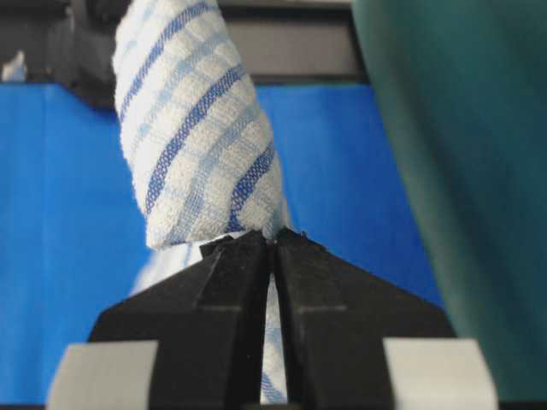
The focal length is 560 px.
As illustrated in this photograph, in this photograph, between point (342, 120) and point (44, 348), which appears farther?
point (342, 120)

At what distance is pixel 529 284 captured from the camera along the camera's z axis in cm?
50.3

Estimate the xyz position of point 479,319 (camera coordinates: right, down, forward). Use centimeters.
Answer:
(21.3, 10.8, 56.7)

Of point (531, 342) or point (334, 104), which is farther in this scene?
point (334, 104)

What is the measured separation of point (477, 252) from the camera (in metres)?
0.57

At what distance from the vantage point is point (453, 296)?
60.7cm

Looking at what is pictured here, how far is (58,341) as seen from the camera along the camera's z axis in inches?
20.31

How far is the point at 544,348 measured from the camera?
1.620ft

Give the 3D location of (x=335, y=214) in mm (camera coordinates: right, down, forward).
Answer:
(76, 2, 646)

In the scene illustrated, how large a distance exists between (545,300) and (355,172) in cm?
26.7

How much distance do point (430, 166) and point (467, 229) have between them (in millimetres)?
91

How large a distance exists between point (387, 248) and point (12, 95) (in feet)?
1.50

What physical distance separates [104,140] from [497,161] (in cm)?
41.4

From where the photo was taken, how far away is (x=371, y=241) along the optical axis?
2.099 ft

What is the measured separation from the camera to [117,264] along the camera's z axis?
1.834 ft

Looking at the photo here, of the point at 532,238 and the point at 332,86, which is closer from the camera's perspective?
the point at 532,238

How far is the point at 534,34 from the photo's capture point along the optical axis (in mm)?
479

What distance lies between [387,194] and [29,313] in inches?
16.39

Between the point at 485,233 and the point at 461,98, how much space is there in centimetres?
14.1

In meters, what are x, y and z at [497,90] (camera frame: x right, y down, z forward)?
(0.214, -0.115, 0.523)

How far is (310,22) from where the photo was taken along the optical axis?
2.569 feet
